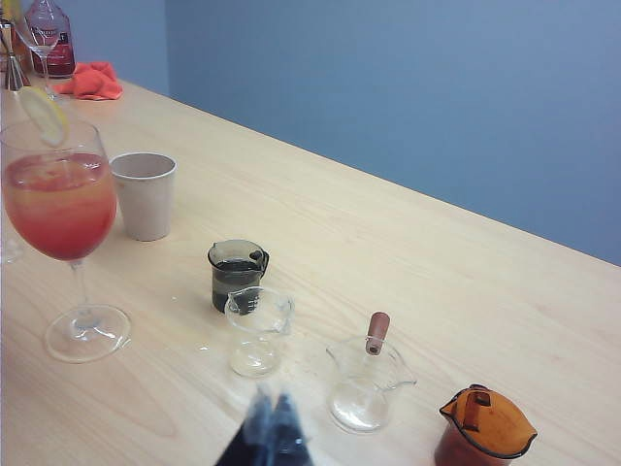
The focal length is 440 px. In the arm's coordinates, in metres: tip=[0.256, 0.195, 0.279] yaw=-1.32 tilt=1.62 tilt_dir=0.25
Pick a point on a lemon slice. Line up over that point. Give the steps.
Lemon slice: at (43, 115)
Spot straight below the gripper: below the picture
Gap right in the picture ≈ -0.199 m
Gap up in the picture ≈ 0.267 m
Picture right, in the arm's axes = (cos(yaw), sin(yaw)) = (cos(-1.32), sin(-1.32)) = (0.248, -0.969)
Picture up, in the arm's axes = (-sin(yaw), cos(yaw)) = (0.969, 0.248)
Move = gap right × picture right + gap up × picture up = -0.199 × (0.248, -0.969) + 0.267 × (0.969, 0.248) = (0.209, 0.259) m
Goal = tip + move = (0.256, 0.195) + (0.209, 0.259) = (0.465, 0.454) m
Length of the move = √(0.209² + 0.259²) = 0.333 m
Lined up to begin with (within 0.02 m)? 0.333 ≥ 0.02, so no
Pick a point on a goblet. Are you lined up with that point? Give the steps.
Goblet: at (59, 210)
Spot straight below the gripper: below the picture
Gap right in the picture ≈ -0.168 m
Gap up in the picture ≈ 0.218 m
Picture right, in the arm's axes = (cos(yaw), sin(yaw)) = (cos(-1.32), sin(-1.32)) = (0.248, -0.969)
Picture up, in the arm's axes = (-sin(yaw), cos(yaw)) = (0.969, 0.248)
Move = gap right × picture right + gap up × picture up = -0.168 × (0.248, -0.969) + 0.218 × (0.969, 0.248) = (0.170, 0.217) m
Goal = tip + move = (0.256, 0.195) + (0.170, 0.217) = (0.426, 0.412) m
Length of the move = √(0.170² + 0.217²) = 0.276 m
Lined up (within 0.02 m)? 0.276 ≥ 0.02, so no
